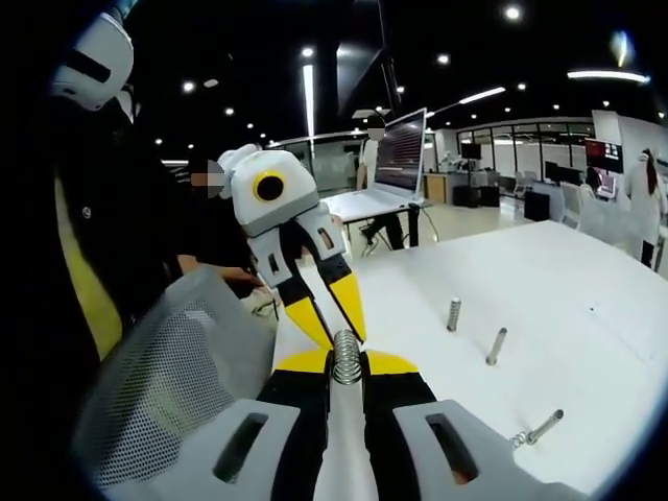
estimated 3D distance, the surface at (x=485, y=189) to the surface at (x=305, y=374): 5446 mm
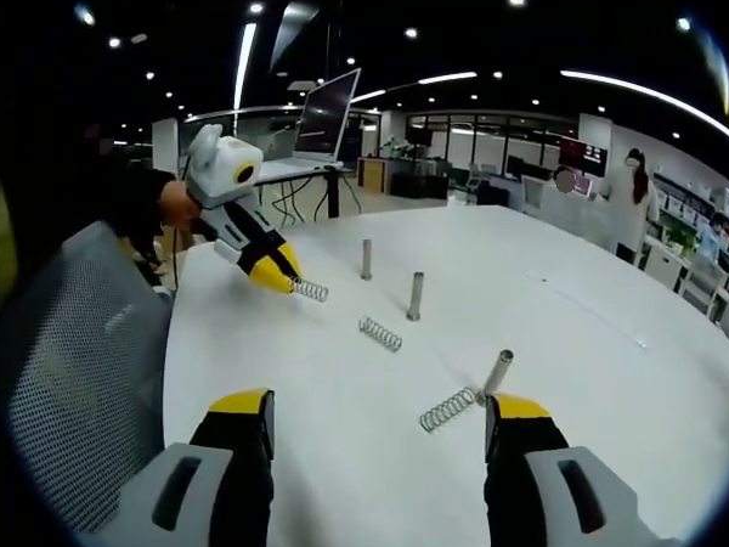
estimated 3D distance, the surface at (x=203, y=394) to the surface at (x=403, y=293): 277 mm
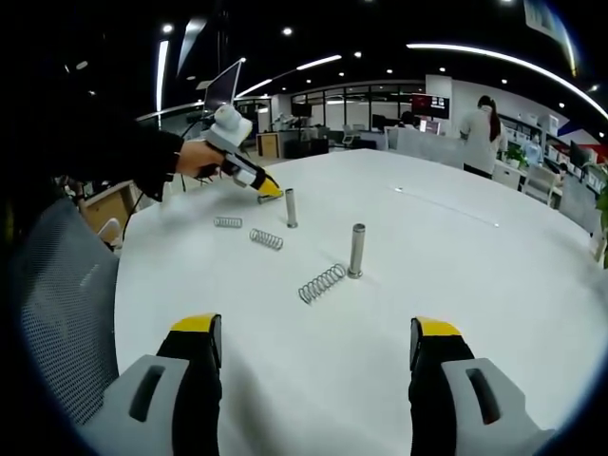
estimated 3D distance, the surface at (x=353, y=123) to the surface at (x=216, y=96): 5902 mm
